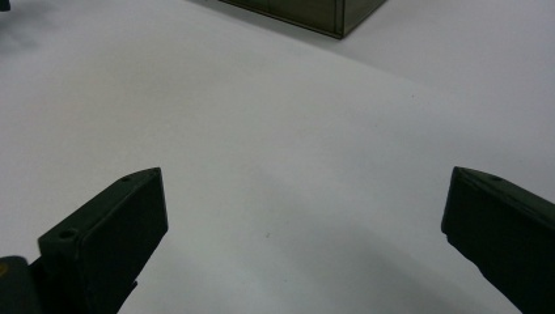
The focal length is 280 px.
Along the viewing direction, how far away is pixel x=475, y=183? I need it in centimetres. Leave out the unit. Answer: 7.7
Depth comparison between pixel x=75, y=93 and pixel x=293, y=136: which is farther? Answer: pixel x=75, y=93
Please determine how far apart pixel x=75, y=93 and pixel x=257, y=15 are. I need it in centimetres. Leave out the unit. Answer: 17.8
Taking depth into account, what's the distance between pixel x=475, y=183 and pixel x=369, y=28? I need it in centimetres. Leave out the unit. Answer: 19.6
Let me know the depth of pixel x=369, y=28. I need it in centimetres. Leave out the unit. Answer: 23.5
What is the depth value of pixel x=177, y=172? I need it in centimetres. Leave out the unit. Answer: 17.7
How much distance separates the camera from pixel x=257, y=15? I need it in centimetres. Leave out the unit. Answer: 27.3
